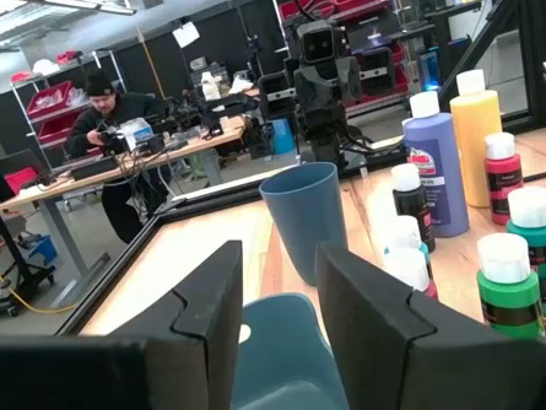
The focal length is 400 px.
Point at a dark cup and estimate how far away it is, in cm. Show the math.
Position in the image: (299, 193)
Edges: (281, 236), (342, 208)
Size in the image = √((342 − 281)² + (236 − 208)²) = 67 px
True size ≈ 7.1 cm
Depth = focal length × true size / size in the image = 400 × 7.1 / 67 = 42.4 cm
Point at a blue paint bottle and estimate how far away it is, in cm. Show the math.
Position in the image: (431, 141)
Edges: (422, 94), (447, 236)
Size in the image = √((447 − 422)² + (236 − 94)²) = 144 px
True size ≈ 16.7 cm
Depth = focal length × true size / size in the image = 400 × 16.7 / 144 = 46.4 cm
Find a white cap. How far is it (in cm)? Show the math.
Position in the image: (502, 248)
Edges: (504, 233), (504, 282)
Size in the image = 282 − 233 = 49 px
True size ≈ 3.2 cm
Depth = focal length × true size / size in the image = 400 × 3.2 / 49 = 26.1 cm
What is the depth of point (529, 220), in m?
0.297
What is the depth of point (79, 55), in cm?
513.2
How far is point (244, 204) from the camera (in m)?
0.815
